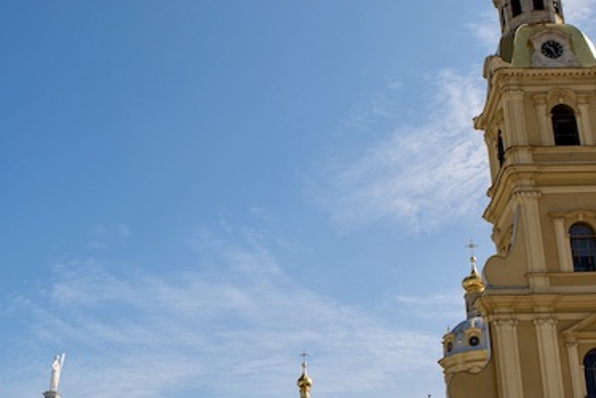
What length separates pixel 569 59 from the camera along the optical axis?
43.9 meters

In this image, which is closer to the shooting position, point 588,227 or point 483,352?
point 588,227

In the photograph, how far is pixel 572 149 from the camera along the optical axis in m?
41.4

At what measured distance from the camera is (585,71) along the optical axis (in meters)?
43.0

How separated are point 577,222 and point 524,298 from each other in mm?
5194

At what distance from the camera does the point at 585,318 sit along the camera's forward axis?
37798mm

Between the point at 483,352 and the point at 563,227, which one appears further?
the point at 483,352

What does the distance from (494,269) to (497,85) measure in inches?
386

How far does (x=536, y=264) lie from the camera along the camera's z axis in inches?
1527

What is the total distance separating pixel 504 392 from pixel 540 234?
7689mm

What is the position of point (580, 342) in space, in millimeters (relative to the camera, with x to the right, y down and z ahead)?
(12226, 6288, 37616)

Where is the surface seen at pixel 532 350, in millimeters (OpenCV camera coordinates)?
(10083, 6584, 37201)

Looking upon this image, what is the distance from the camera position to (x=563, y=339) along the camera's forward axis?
37512 mm

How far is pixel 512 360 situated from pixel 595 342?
12.6 feet

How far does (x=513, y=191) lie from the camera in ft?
133

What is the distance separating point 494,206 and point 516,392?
11.2 meters

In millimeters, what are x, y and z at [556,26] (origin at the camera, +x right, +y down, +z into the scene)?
(12878, -8545, 44447)

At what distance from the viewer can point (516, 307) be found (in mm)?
37601

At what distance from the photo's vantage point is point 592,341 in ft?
123

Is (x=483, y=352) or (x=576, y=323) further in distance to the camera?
(x=483, y=352)

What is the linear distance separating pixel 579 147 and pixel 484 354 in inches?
888
